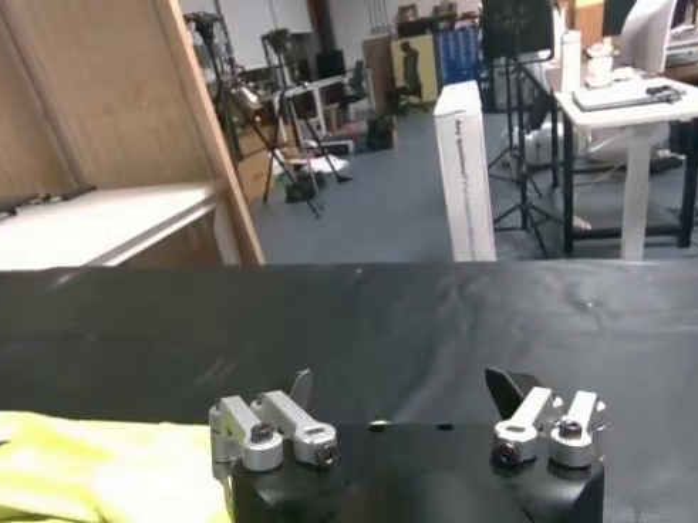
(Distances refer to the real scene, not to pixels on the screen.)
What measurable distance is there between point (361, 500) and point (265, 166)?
171.31 inches

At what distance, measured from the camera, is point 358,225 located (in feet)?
10.556

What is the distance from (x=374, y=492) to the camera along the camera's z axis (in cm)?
13.4

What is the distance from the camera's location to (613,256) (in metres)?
2.056

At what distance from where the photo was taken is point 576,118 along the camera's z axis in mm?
1206

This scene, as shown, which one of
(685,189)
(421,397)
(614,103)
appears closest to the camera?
(421,397)

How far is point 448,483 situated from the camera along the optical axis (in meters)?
0.135

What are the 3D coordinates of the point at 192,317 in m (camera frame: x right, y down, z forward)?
(-0.197, 0.071, 0.604)

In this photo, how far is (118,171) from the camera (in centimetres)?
174.5

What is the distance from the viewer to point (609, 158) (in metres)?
3.061

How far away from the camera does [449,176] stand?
1.177 m

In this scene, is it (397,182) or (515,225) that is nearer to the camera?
(515,225)

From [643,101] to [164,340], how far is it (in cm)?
128.0

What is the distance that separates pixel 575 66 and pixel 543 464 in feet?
5.814

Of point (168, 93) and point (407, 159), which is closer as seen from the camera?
point (168, 93)

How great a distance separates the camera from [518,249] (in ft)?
7.631

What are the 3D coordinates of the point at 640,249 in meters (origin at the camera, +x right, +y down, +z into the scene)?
(0.865, -0.036, 1.328)

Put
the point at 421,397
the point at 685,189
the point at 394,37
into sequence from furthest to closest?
the point at 394,37 > the point at 685,189 > the point at 421,397

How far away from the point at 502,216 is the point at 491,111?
4.067m

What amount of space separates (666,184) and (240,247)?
8.803ft

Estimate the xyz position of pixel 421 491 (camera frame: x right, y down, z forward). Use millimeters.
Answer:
(21, 66, 133)

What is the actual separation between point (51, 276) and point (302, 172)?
11.414ft

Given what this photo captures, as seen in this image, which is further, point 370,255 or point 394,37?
point 394,37
